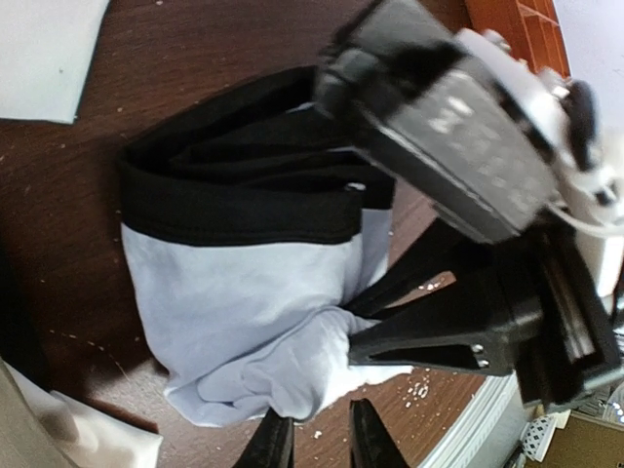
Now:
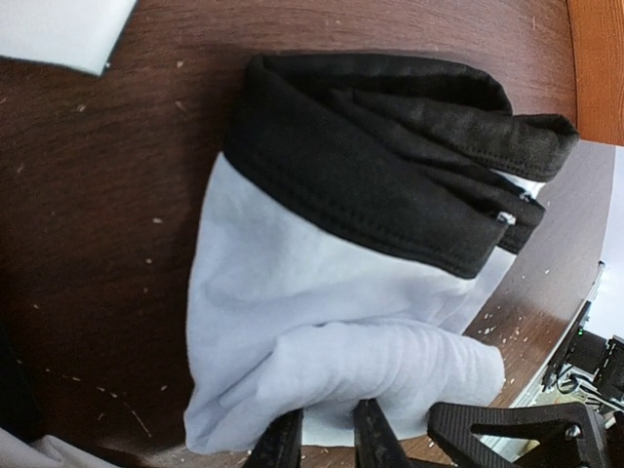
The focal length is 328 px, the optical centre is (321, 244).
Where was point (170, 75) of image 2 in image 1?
[114, 119]
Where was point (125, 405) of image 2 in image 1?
[110, 356]
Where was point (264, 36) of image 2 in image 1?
[171, 82]
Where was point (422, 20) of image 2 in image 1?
[293, 39]
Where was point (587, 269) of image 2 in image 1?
hidden
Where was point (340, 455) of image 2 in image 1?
hidden
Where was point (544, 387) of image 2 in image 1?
hidden
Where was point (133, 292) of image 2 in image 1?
[107, 263]
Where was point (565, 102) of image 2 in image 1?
hidden
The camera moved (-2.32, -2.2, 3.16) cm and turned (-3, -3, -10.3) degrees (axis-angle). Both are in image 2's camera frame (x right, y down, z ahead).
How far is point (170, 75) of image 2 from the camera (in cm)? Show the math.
Same point in image 1: (114, 119)
Lens distortion: too large to triangulate
Depth by eye ≈ 5.8 cm
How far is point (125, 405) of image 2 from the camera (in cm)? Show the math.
Same point in image 1: (110, 356)
Lens distortion: too large to triangulate
Depth by eye ≈ 7.0 cm
